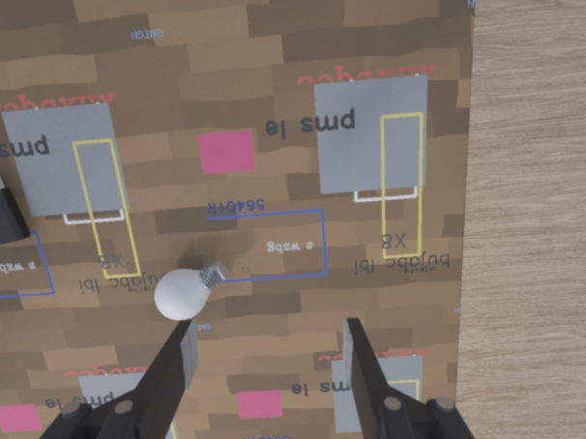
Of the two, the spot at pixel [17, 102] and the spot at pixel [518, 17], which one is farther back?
the spot at pixel [518, 17]
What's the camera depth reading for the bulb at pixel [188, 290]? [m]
0.203 metres
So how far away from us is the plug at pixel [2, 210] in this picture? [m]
0.208 metres
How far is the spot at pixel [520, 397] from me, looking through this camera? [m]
1.382 metres
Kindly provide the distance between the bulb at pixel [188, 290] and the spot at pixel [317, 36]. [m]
0.166 metres
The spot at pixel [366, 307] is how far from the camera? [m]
0.234 metres
